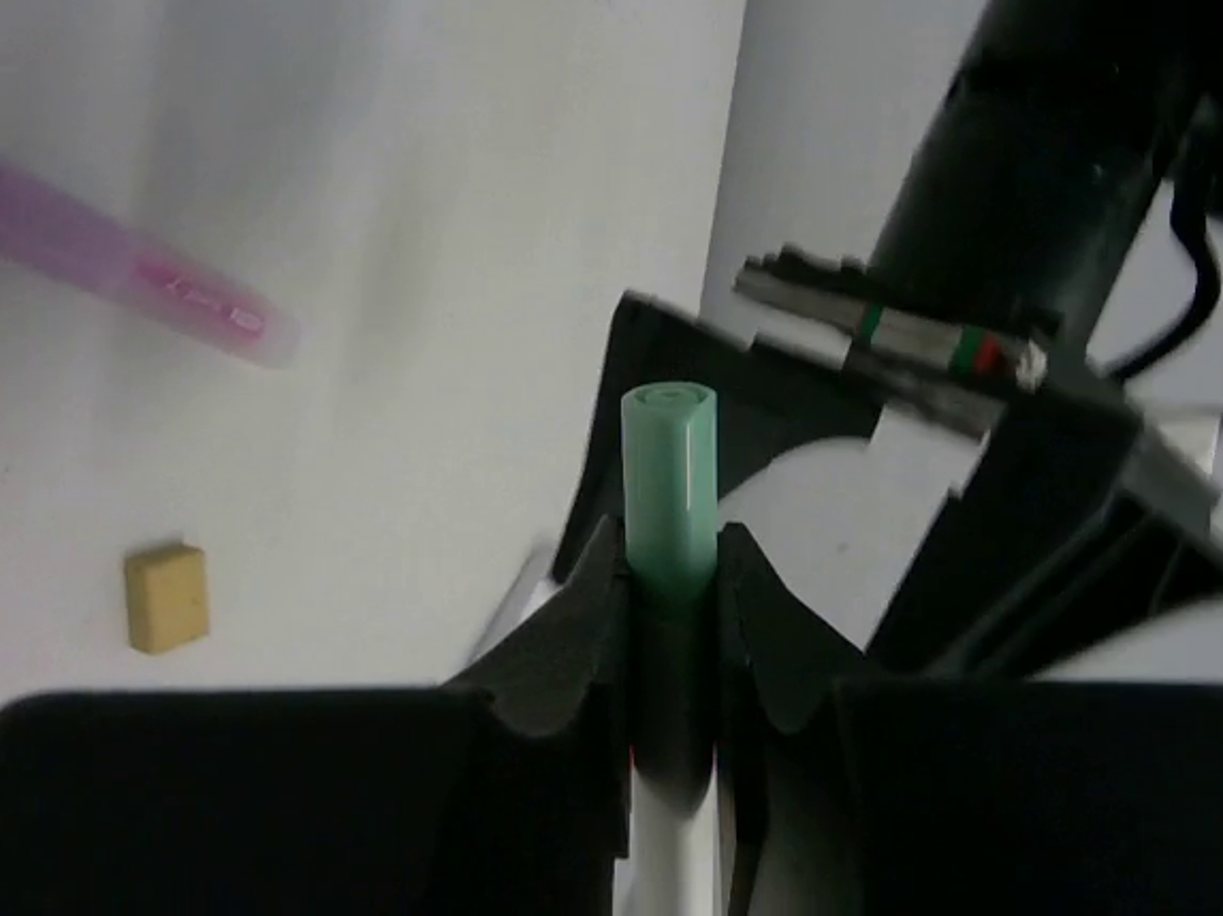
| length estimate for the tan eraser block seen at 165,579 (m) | 0.034 |
